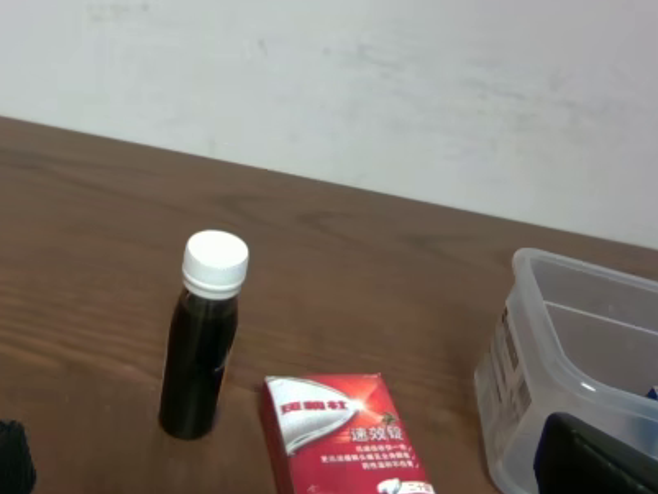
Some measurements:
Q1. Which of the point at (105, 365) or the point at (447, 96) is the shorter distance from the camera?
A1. the point at (105, 365)

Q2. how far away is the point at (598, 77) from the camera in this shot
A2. 0.566 m

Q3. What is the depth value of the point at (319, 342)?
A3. 0.382 m

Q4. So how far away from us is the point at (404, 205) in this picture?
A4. 0.614 m

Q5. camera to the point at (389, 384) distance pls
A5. 0.368 m

